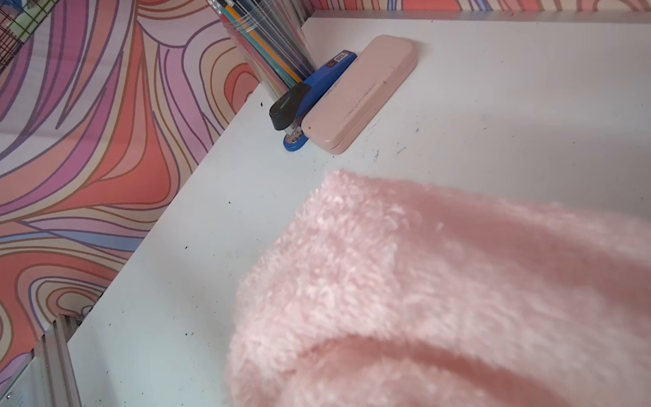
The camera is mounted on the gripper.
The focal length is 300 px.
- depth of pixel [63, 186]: 45.8 cm
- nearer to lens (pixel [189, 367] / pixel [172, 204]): pixel [189, 367]
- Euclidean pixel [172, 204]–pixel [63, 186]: 16.5 cm
